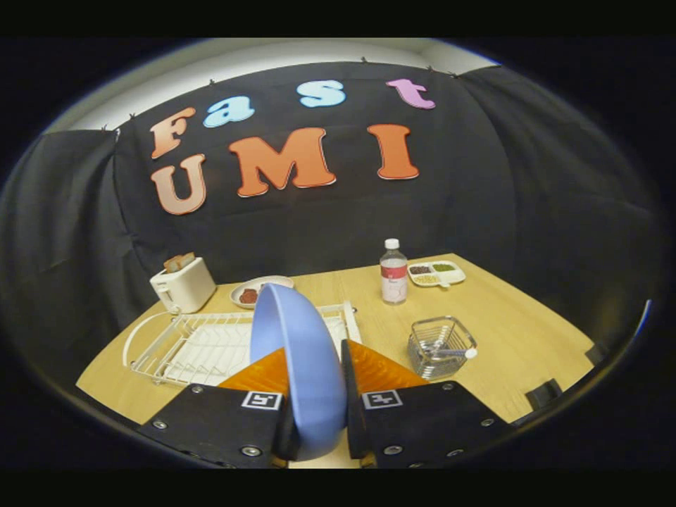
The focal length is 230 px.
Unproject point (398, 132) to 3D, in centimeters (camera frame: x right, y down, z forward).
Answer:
(21.6, -47.4, 67.1)

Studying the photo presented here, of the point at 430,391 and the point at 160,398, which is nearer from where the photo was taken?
the point at 430,391

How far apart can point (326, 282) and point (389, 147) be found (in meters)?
0.553

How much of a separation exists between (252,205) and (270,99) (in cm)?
46.3

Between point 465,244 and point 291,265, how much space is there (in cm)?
67.6

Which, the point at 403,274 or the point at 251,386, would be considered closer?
the point at 251,386

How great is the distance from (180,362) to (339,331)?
13.57 inches

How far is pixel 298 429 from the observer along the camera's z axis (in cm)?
6.7

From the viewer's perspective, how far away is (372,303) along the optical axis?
0.538 metres

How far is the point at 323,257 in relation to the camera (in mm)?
809

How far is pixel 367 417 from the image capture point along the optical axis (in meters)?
0.060

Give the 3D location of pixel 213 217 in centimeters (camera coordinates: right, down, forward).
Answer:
(-45.1, -15.5, 74.9)

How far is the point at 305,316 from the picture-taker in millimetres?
124

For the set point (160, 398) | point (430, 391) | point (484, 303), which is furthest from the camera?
point (484, 303)

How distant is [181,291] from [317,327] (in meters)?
0.590

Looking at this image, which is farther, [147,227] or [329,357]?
[147,227]

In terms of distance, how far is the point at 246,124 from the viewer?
642 mm

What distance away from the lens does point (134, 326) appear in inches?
18.45

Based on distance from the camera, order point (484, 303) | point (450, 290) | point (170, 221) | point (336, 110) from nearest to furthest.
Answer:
point (484, 303), point (450, 290), point (336, 110), point (170, 221)

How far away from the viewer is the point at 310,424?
0.071 metres

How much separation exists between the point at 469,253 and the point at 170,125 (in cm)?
135.2

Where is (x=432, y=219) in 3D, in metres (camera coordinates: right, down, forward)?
(0.340, -0.142, 0.775)

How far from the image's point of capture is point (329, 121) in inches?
25.70
